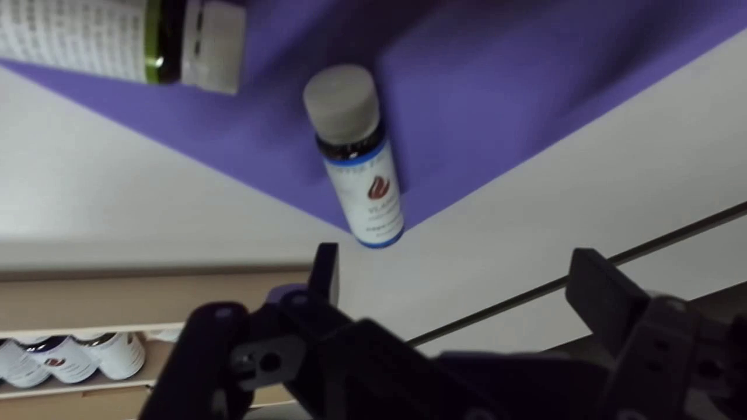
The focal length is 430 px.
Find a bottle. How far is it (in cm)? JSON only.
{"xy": [341, 101], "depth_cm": 13.3}
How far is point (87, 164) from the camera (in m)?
0.158
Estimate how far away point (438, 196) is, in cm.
21.0
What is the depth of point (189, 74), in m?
0.114
